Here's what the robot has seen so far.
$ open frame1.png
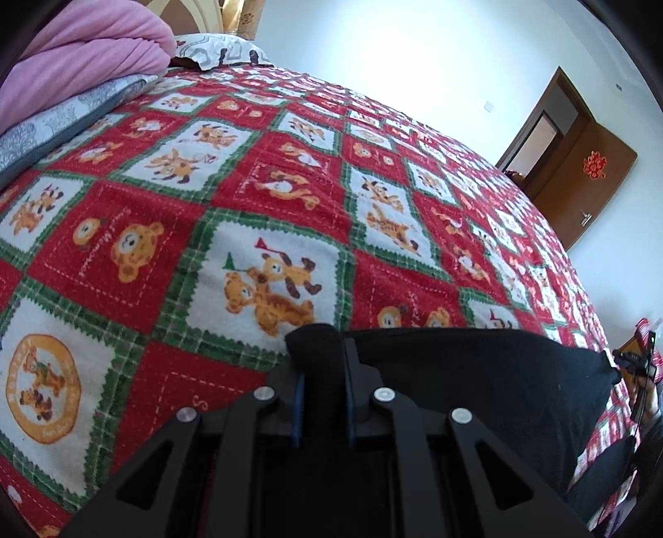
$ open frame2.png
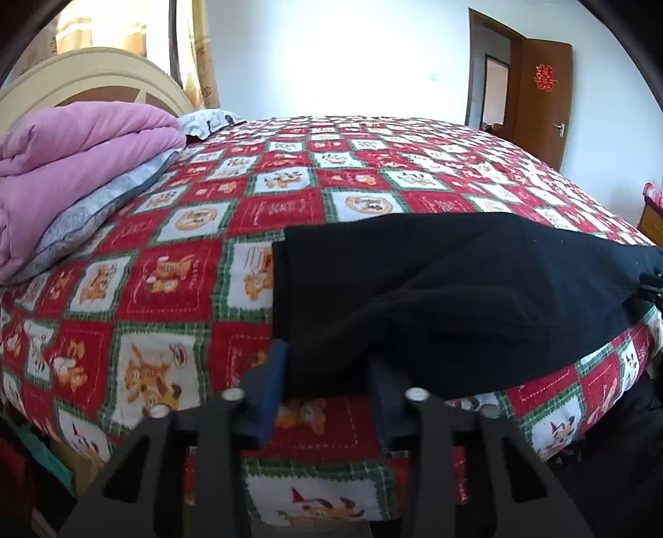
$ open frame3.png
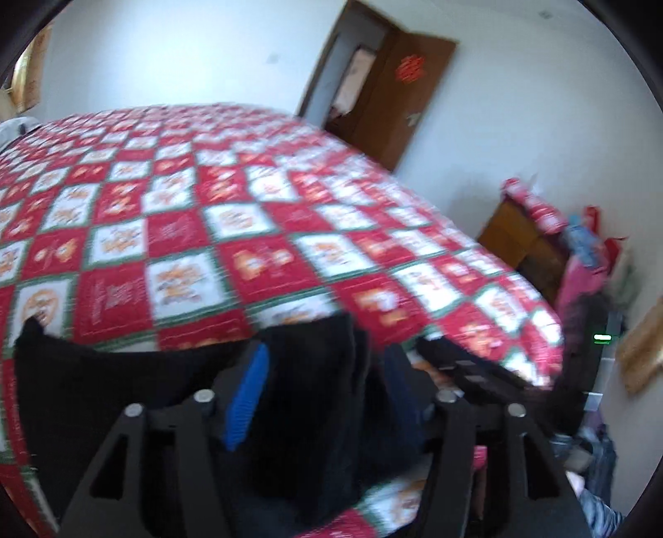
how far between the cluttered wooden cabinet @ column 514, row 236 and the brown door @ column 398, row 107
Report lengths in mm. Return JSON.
{"result_mm": 1840}
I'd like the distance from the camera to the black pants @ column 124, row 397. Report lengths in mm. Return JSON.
{"result_mm": 119}
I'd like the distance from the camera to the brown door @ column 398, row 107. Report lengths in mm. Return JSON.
{"result_mm": 2125}
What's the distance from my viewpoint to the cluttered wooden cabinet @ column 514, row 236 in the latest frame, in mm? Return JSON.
{"result_mm": 1209}
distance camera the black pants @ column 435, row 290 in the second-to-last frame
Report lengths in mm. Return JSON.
{"result_mm": 132}
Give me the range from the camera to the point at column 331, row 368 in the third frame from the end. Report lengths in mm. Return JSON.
{"result_mm": 92}
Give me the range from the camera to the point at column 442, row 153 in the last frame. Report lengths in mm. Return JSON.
{"result_mm": 2001}
